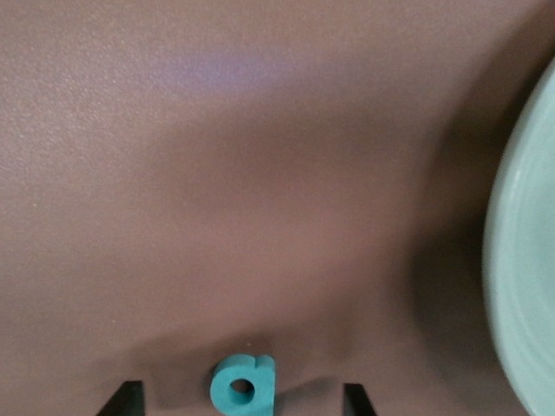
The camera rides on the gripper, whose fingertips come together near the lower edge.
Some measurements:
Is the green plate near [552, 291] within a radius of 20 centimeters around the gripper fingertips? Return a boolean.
True
